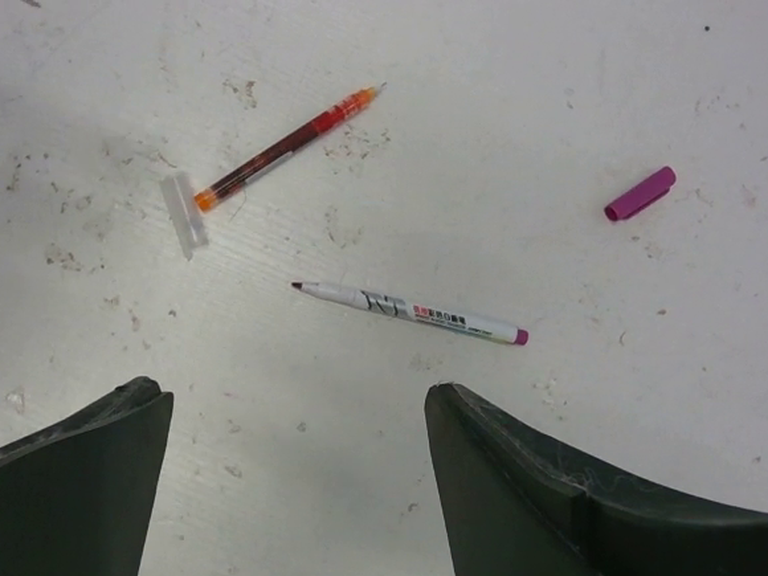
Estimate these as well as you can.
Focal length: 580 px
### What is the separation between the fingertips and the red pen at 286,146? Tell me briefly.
Roughly 19.5 cm.

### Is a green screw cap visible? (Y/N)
N.

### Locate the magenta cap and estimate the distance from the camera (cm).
640,193, 32.5 cm

